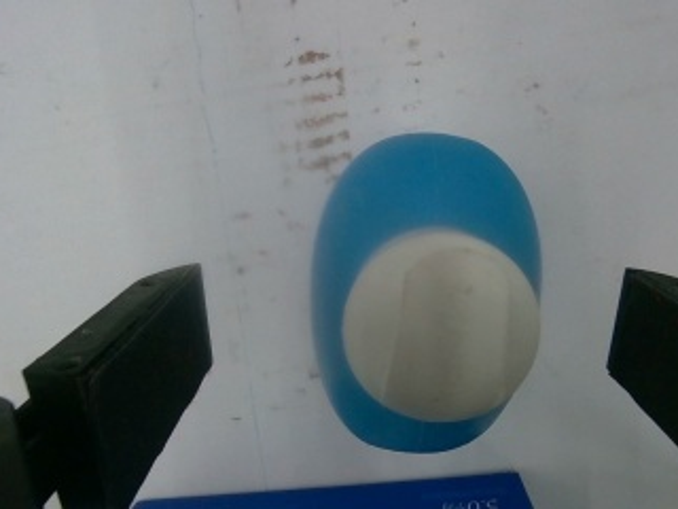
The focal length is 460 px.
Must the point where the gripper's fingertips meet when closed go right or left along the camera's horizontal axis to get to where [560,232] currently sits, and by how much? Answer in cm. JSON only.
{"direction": "right", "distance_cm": 11.4}

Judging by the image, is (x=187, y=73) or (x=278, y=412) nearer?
(x=187, y=73)

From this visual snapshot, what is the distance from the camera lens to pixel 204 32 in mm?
260

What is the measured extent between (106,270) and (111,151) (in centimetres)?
7.1

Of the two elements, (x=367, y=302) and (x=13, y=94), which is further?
(x=13, y=94)

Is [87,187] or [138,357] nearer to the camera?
[138,357]

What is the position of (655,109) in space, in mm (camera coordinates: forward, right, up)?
(246, 177, 81)

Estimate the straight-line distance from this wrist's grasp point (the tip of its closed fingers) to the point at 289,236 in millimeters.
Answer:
167

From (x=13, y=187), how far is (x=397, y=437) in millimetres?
283

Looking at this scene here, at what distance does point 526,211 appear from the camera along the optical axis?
10.19 inches

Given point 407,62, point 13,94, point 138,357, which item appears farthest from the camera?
point 13,94

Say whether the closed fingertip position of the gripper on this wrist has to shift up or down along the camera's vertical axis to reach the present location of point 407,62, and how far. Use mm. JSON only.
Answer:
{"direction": "up", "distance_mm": 115}

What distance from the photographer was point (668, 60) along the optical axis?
24.2 centimetres

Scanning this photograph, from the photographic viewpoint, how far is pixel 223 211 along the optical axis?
0.27 metres

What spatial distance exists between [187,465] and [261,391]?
0.07 metres

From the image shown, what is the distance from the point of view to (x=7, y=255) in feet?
0.95

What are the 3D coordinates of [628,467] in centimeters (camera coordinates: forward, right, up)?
(28.2, 18.5, -13.6)

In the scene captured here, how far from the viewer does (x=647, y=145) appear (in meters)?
0.25

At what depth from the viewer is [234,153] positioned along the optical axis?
10.55 inches

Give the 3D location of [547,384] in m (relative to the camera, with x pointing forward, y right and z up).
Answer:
(0.276, 0.129, -0.081)

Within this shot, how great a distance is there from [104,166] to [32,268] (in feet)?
0.26

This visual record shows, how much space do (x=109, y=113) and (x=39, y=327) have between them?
141mm

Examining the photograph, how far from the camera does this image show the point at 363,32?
254 millimetres

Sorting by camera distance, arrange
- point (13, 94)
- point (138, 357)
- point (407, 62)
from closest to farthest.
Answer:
point (138, 357), point (407, 62), point (13, 94)

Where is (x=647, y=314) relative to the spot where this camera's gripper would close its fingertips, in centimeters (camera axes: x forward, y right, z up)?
(-3.1, 4.2, -0.4)

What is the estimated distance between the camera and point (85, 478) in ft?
0.21

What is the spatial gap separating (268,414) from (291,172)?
0.15 meters
